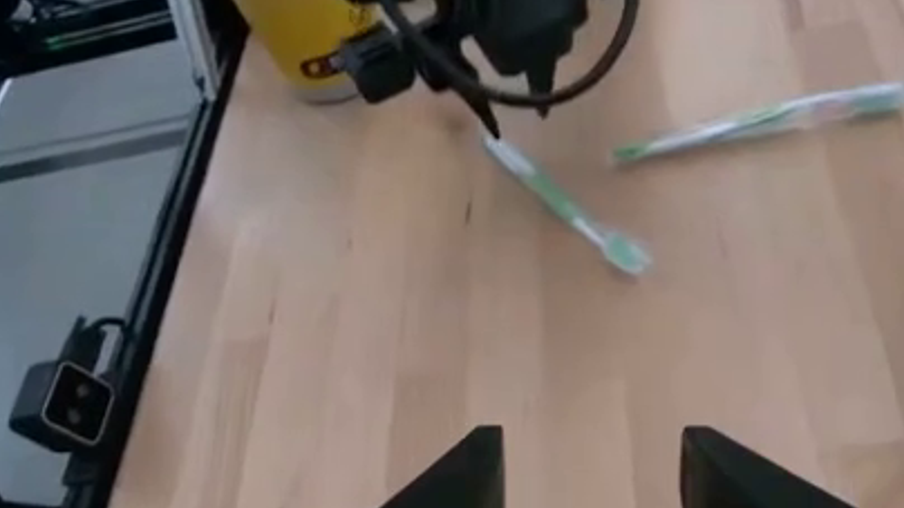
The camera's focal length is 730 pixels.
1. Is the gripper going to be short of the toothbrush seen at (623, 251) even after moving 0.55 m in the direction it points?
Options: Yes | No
No
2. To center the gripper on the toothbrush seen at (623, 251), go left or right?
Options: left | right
right
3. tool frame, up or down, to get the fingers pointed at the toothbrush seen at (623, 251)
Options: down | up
down
